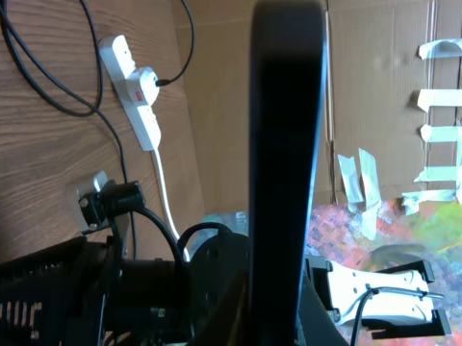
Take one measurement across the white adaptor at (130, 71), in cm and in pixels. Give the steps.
Physical size: about 20.0 cm
Endpoints: (115, 36), (160, 137)
Size in pixels = sqrt((160 - 115)^2 + (137 - 36)^2) = 111 px
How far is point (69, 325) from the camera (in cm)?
20.3
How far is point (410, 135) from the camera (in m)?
0.989
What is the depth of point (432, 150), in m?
1.004
